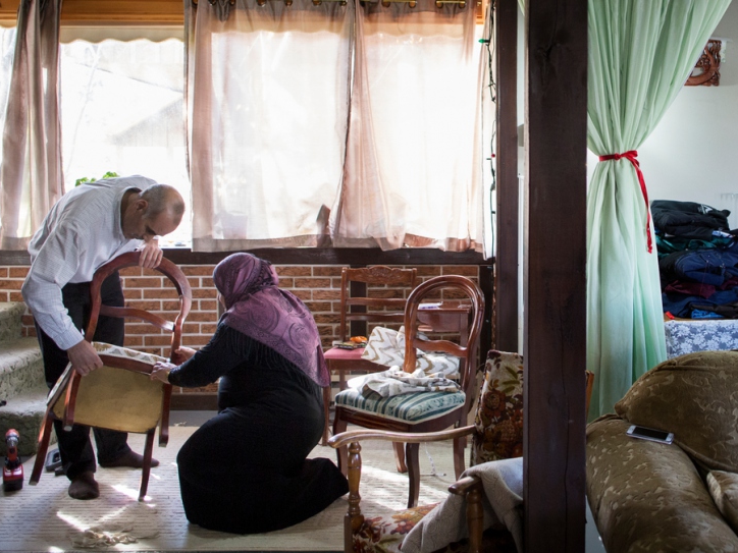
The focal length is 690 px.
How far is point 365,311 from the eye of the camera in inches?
182

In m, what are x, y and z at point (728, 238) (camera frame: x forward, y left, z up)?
(3.43, -1.83, 0.19)

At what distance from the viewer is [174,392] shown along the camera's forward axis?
15.3ft

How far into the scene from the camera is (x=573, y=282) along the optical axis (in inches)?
61.8

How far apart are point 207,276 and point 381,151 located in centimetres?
141

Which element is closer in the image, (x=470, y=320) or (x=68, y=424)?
(x=68, y=424)

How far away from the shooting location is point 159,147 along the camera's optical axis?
4654 mm

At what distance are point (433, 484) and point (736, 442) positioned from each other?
1.64m

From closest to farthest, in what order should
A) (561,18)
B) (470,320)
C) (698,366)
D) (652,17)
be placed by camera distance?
(561,18), (698,366), (652,17), (470,320)

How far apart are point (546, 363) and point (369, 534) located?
68 cm

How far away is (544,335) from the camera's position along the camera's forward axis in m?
1.58

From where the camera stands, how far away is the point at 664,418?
1877 millimetres

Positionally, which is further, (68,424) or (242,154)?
(242,154)

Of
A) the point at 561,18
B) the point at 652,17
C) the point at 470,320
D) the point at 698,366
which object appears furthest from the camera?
the point at 470,320

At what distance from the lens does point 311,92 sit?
440 centimetres

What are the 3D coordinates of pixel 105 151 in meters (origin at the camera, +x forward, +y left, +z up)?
(4.64, 1.71, 0.82)

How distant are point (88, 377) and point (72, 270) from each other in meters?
0.45

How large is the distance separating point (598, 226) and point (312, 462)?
153 cm

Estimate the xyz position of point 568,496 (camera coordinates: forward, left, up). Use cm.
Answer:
(160, -47, -52)

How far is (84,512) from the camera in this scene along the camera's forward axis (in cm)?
300

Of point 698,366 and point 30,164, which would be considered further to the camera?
point 30,164

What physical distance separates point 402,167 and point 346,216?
0.47 metres

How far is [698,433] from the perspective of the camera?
71.5 inches
